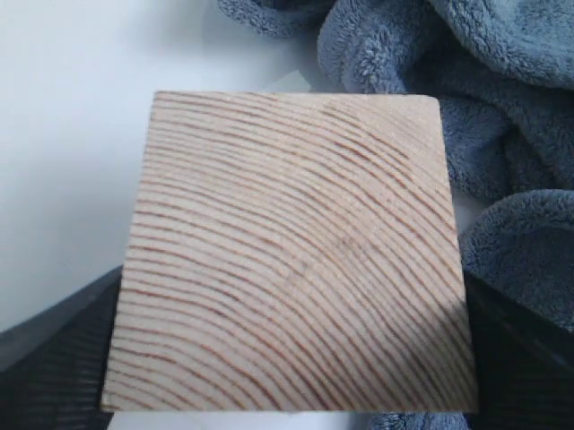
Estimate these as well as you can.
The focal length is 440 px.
Input: Of pixel column 464, row 163 and the wooden cube located at column 287, row 252, which sits deeper in the scene?
Output: It would be pixel column 464, row 163.
